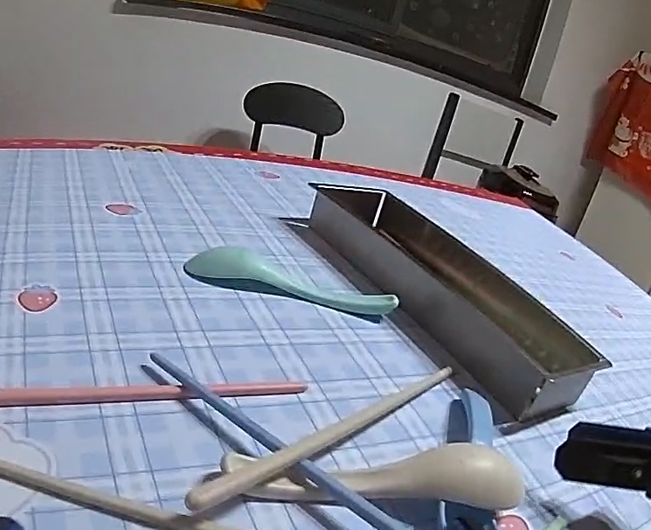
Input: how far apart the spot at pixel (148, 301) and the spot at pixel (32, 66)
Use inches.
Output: I'd say 43.2in.
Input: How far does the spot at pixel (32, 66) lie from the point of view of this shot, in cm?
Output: It's 109.7cm away.
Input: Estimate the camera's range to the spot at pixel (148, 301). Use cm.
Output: It's roughly 31.6cm from the lens.
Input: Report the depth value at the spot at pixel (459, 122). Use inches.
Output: Estimated at 69.8in.
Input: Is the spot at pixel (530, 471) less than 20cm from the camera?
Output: No
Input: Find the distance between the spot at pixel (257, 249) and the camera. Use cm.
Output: 42.6cm, roughly.
